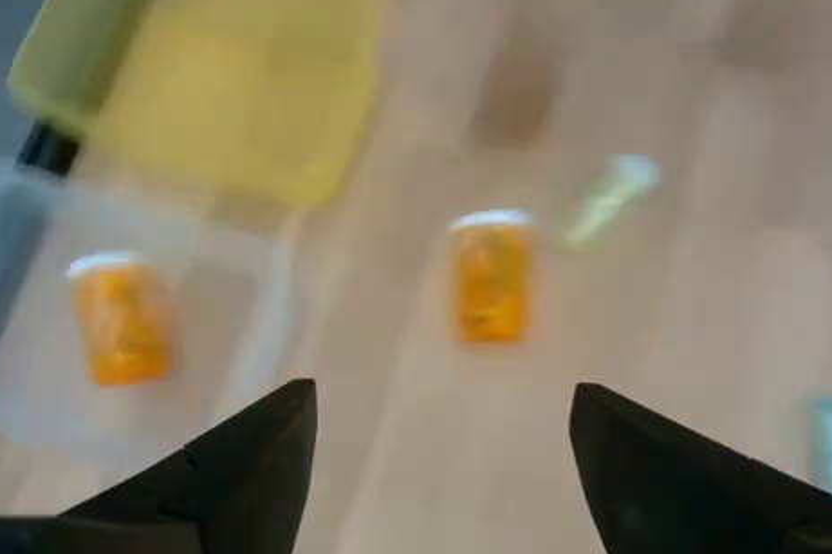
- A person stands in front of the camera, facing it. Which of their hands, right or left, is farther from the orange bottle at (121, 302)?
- Left.
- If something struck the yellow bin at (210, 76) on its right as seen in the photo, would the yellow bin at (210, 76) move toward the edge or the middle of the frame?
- The edge.
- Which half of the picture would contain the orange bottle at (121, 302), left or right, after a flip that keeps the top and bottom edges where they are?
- Right.
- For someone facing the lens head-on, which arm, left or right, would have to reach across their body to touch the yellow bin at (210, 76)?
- Left.
